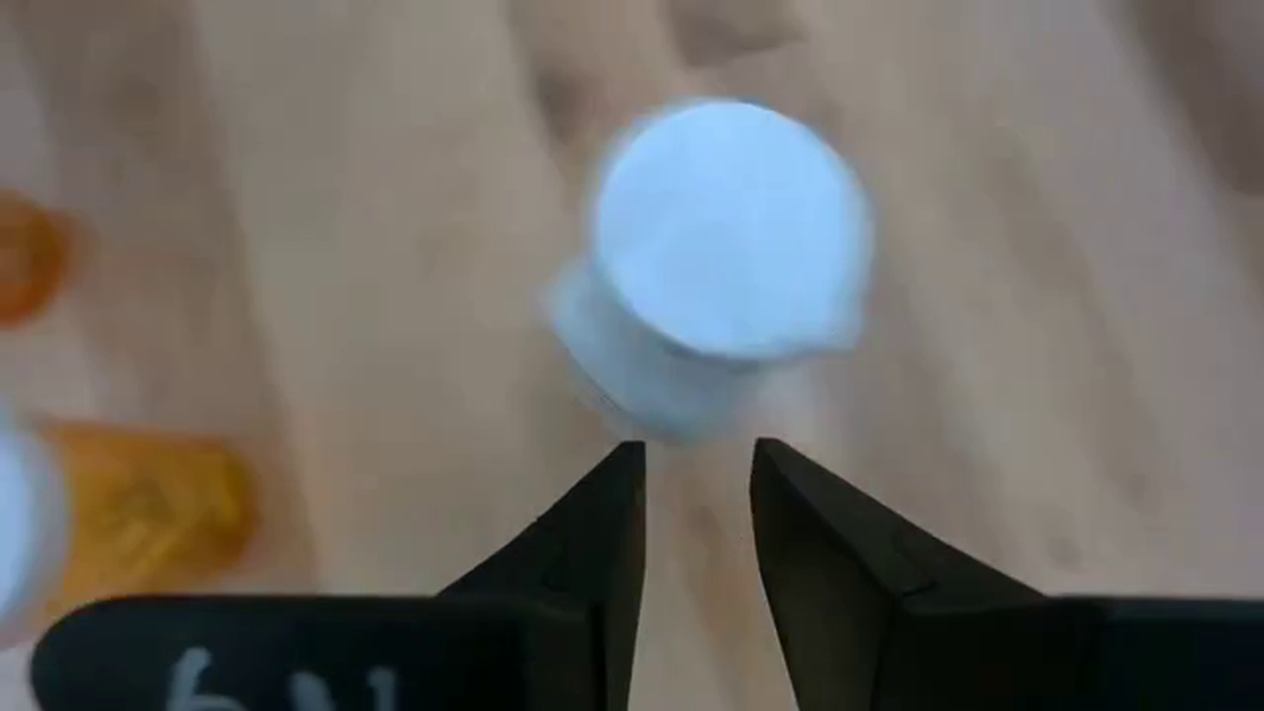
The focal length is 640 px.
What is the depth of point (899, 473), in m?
0.171
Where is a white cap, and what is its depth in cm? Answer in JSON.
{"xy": [32, 492], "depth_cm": 10.3}
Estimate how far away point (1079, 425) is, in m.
0.173
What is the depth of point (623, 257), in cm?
9.5
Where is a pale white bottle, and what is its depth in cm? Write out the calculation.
Location: (713, 289)
Endpoints: (631, 131), (773, 366)
Size in the image = √((773 − 631)² + (366 − 131)²) = 275 px
Actual size ≈ 4.2 cm
Depth = focal length × actual size / size in the image = 640 × 4.2 / 275 = 9.8 cm
